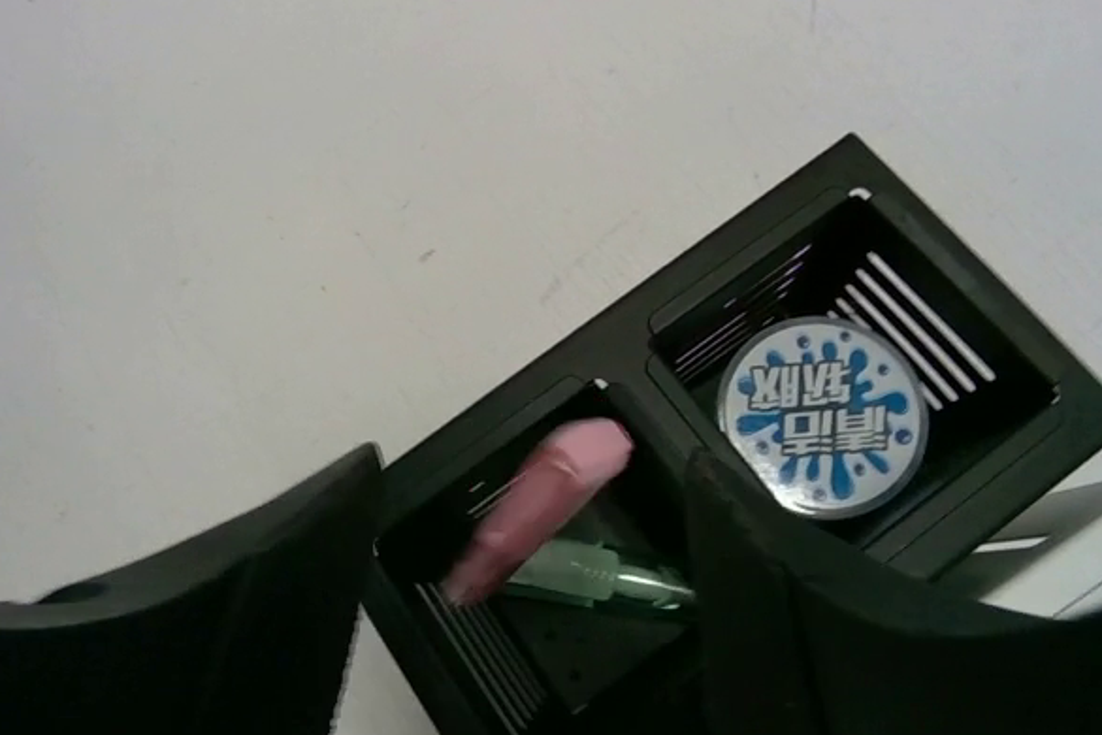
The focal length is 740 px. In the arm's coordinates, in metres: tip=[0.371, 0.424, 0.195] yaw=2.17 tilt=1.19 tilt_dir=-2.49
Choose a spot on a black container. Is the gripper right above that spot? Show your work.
Black container: pixel (620, 362)
Going straight down, the gripper lands at: (589, 536)
Offset right in the picture ~ 0.016 m
Offset up in the picture ~ 0.036 m
Picture right, in the arm's axes = (cos(yaw), sin(yaw)) = (cos(2.17), sin(2.17)) = (-0.564, 0.826)
Picture up, in the arm's axes = (-sin(yaw), cos(yaw)) = (-0.826, -0.564)
Move = offset right * picture right + offset up * picture up = 0.016 * (-0.564, 0.826) + 0.036 * (-0.826, -0.564) = (-0.039, -0.007) m
Goal = tip + move = (0.371, 0.424) + (-0.039, -0.007) = (0.332, 0.417) m
Length of the move = sqrt((-0.039)**2 + (-0.007)**2) = 0.040 m
Lined up (within 0.02 m)? 0.040 >= 0.02, so no
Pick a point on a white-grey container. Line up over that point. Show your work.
White-grey container: pixel (1093, 504)
Going straight down, the gripper lands at: (589, 536)
Offset right in the picture ~ 0.140 m
Offset up in the picture ~ 0.000 m
Picture right, in the arm's axes = (cos(yaw), sin(yaw)) = (cos(2.17), sin(2.17)) = (-0.564, 0.826)
Picture up, in the arm's axes = (-sin(yaw), cos(yaw)) = (-0.826, -0.564)
Move = offset right * picture right + offset up * picture up = 0.140 * (-0.564, 0.826) + 0.000 * (-0.826, -0.564) = (-0.079, 0.116) m
Goal = tip + move = (0.371, 0.424) + (-0.079, 0.116) = (0.292, 0.540) m
Length of the move = sqrt((-0.079)**2 + 0.116**2) = 0.140 m
Lined up to begin with (within 0.02 m)? 0.140 >= 0.02, so no
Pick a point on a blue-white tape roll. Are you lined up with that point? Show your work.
Blue-white tape roll: pixel (824, 413)
Going straight down, the gripper lands at: (589, 536)
Offset right in the picture ~ 0.077 m
Offset up in the picture ~ 0.031 m
Picture right, in the arm's axes = (cos(yaw), sin(yaw)) = (cos(2.17), sin(2.17)) = (-0.564, 0.826)
Picture up, in the arm's axes = (-sin(yaw), cos(yaw)) = (-0.826, -0.564)
Move = offset right * picture right + offset up * picture up = 0.077 * (-0.564, 0.826) + 0.031 * (-0.826, -0.564) = (-0.069, 0.046) m
Goal = tip + move = (0.371, 0.424) + (-0.069, 0.046) = (0.302, 0.470) m
Length of the move = sqrt((-0.069)**2 + 0.046**2) = 0.083 m
Lined up (within 0.02 m)? 0.083 >= 0.02, so no
